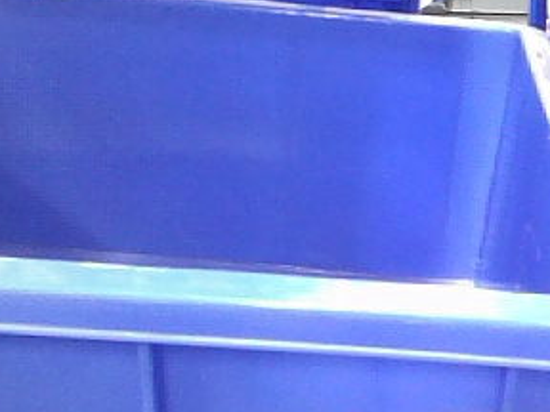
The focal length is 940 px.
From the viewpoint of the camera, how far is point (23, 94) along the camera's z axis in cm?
60.2

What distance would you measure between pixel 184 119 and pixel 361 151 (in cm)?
10.9

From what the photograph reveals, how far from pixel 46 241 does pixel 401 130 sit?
240 millimetres

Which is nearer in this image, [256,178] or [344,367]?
[344,367]

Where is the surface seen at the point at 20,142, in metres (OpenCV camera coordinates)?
(-0.157, -0.040, 0.618)

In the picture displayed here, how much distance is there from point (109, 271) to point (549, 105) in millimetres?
250

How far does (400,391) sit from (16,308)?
0.107m

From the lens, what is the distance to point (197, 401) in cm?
28.0

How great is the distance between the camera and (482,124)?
0.560m

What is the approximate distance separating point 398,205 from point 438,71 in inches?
3.53

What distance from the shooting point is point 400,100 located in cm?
57.0

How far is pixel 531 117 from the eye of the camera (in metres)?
0.455

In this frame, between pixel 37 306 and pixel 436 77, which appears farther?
pixel 436 77

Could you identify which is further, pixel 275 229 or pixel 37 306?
pixel 275 229

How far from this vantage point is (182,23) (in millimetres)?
572

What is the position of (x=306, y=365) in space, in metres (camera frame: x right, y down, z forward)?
(0.009, 0.045, 0.267)

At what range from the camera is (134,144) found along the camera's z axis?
602 millimetres

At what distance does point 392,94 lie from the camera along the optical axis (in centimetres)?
57.0

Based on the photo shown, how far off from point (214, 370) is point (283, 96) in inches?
12.83

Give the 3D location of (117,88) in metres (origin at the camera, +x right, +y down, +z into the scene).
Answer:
(-0.093, -0.070, 0.587)

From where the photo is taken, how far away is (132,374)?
0.276m
